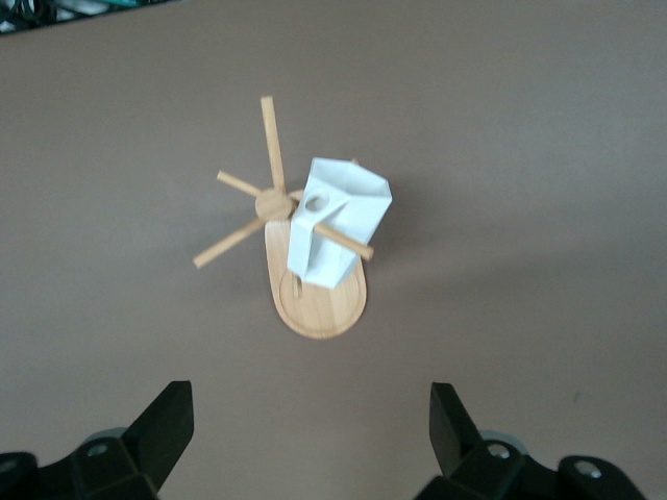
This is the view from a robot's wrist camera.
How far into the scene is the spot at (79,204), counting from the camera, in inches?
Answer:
23.5 inches
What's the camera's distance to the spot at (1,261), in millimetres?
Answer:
605 millimetres
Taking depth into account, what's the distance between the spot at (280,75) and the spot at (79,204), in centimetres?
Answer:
35.4 centimetres
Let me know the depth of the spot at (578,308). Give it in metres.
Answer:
0.601 metres
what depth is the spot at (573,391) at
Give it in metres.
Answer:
0.611 metres
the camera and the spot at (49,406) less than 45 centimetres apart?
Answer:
No
